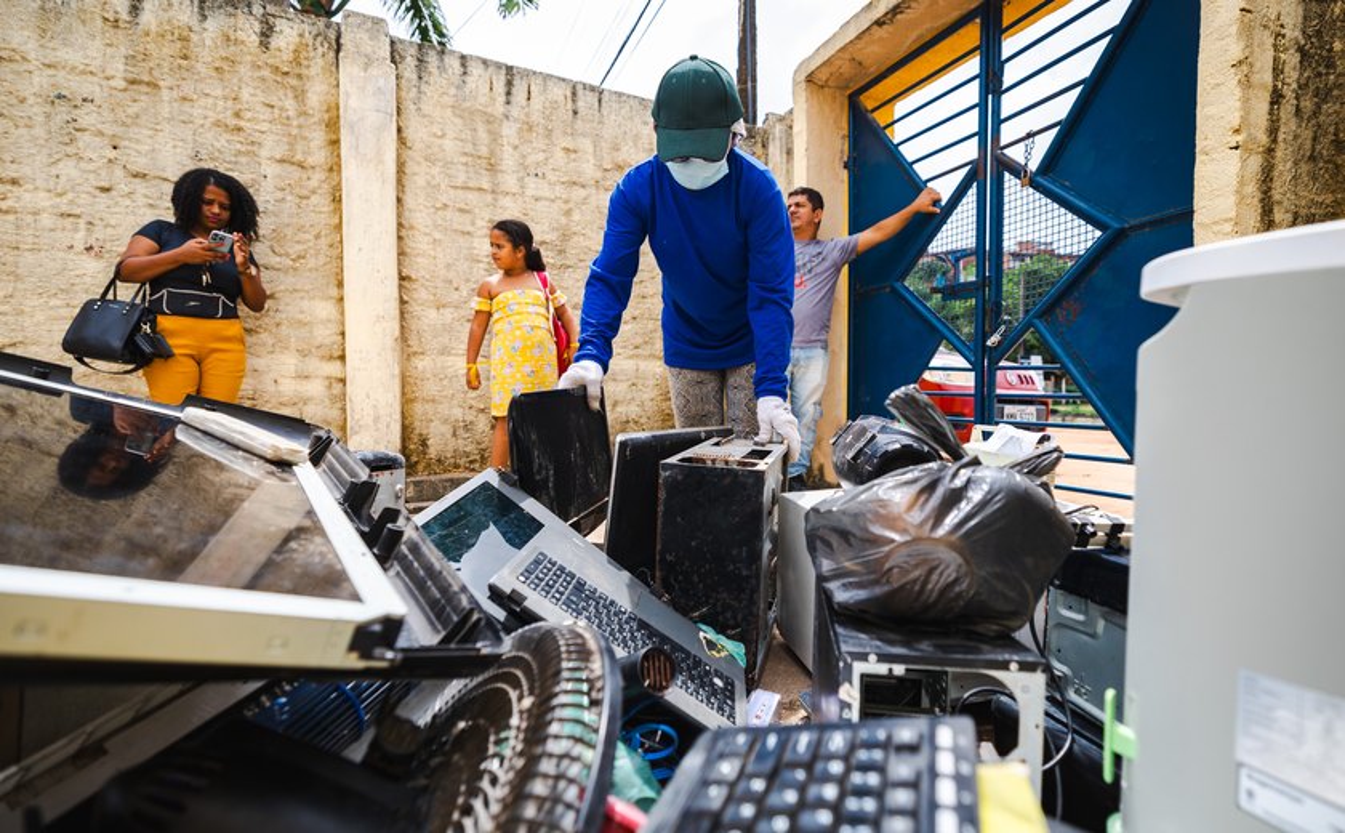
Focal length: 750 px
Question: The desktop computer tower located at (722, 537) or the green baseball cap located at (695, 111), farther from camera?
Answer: The green baseball cap.

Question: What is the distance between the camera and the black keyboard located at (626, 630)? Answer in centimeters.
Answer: That's 98.3 cm.

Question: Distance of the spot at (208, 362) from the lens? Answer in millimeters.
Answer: Around 2054 mm.

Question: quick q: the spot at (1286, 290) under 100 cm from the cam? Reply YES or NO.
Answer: YES

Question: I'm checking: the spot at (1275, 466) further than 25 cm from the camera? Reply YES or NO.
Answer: YES

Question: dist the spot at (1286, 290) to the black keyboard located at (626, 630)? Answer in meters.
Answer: Looks like 0.766 m.

